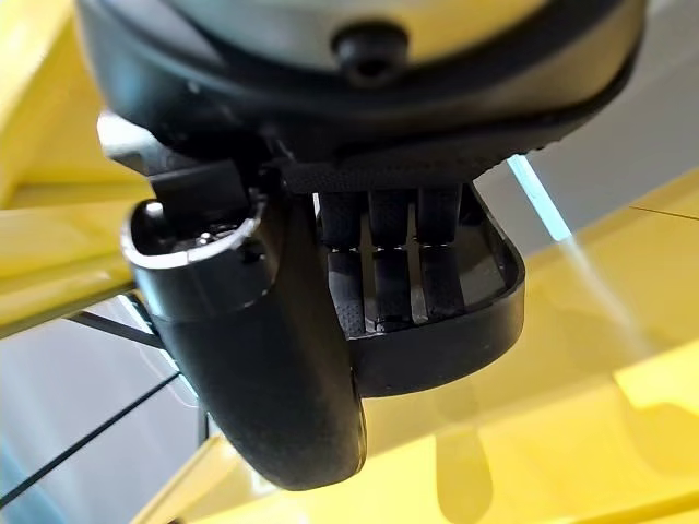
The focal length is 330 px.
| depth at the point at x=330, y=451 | 0.091 metres |
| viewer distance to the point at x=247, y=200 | 0.062 metres |
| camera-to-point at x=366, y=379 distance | 0.104 metres |
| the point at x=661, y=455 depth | 0.161 metres |
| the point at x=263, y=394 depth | 0.076 metres |
